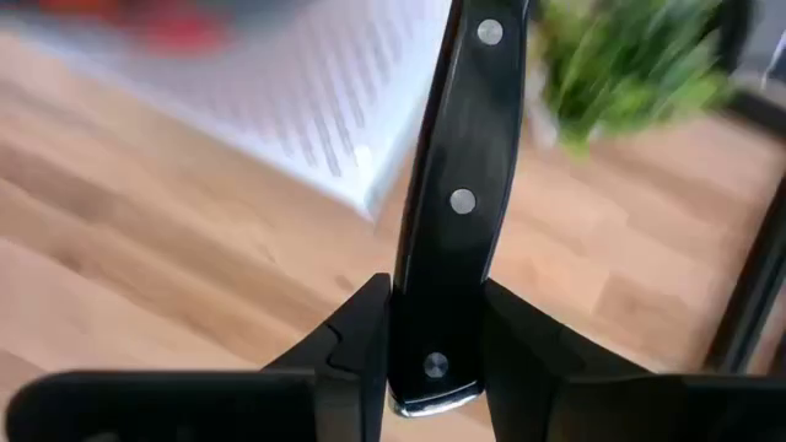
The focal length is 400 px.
can u tell if the white perforated stand seen at <350, 117> is left or right of gripper

left

image from the wrist: is it up or down to get on the potted plant seen at <626, 55>

up

Would the white perforated stand seen at <350, 117> remain out ahead of the end effector after it moves 8 cm forward? (Y/N)

Y

What vertical offset, in the gripper frame, lies between the white perforated stand seen at <350, 117> and the gripper's approach axis?

up by 3.1 cm

If the hand keeps moving straight where it points, how far until the fingertips are level with the potted plant seen at <626, 55>?

16.4 cm

How far must the arm move sideways so the gripper is aligned with the potted plant seen at <626, 55>?

right by 13.0 cm

